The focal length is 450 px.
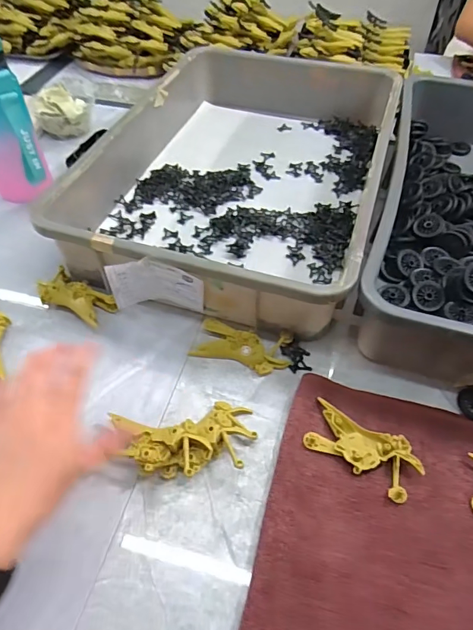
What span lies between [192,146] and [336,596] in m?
0.648

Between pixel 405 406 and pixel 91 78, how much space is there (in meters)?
0.904

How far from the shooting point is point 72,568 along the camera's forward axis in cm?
36.0

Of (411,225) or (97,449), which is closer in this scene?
(97,449)

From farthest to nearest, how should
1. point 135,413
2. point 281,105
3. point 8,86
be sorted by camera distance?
point 281,105, point 8,86, point 135,413

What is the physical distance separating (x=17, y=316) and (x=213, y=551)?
1.100 ft

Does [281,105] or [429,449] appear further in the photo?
[281,105]

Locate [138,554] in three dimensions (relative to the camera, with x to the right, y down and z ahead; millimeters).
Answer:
(-79, 194, 366)

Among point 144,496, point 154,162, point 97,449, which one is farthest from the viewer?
point 154,162

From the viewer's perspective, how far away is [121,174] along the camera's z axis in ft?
2.119

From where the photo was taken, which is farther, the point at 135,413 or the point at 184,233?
the point at 184,233

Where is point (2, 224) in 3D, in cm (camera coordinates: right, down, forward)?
(-34.0, -13.2, 66.0)

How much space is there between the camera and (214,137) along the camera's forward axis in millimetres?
759

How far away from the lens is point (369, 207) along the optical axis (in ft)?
1.648

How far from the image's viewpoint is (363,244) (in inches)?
18.10

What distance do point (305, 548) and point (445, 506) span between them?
127 millimetres

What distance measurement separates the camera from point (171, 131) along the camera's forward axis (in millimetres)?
749

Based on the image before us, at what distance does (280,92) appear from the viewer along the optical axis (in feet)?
2.657

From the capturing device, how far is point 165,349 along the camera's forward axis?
497 mm

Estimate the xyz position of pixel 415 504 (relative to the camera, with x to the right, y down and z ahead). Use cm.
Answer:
(15.3, 16.3, 38.8)

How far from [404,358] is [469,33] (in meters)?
0.743

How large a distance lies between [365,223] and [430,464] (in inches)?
9.79

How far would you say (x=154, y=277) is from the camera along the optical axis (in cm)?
48.3
